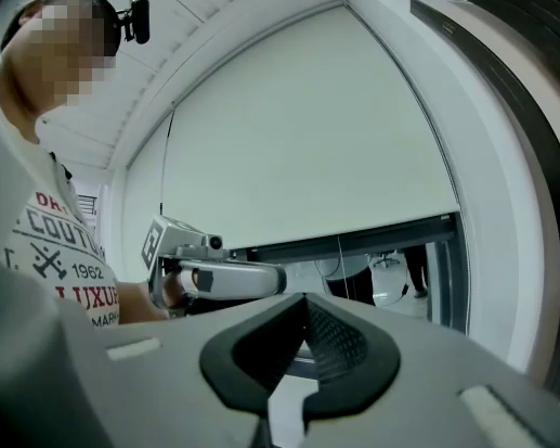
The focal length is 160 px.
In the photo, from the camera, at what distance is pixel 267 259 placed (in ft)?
2.54

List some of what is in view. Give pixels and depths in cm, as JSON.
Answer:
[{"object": "blind", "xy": [302, 146], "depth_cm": 65.6}]

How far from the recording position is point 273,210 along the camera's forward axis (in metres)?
0.72

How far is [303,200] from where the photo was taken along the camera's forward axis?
65.0 centimetres

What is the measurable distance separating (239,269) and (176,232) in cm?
9.8

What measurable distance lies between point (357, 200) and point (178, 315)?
0.58 m

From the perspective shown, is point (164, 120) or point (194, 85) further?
point (164, 120)

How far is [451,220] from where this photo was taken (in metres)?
0.39

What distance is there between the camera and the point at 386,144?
0.49 meters

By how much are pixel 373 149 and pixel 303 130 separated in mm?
311

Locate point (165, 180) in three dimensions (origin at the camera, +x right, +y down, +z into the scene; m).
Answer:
(-0.976, -0.347, 1.249)

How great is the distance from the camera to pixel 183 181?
108.8cm

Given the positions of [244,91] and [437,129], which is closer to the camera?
[437,129]

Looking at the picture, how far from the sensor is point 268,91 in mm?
757

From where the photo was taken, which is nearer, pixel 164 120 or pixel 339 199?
pixel 339 199

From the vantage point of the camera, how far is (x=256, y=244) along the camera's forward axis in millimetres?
762

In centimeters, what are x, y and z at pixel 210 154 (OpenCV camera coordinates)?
(-43.7, -41.9, 94.8)

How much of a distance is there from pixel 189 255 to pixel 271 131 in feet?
2.43
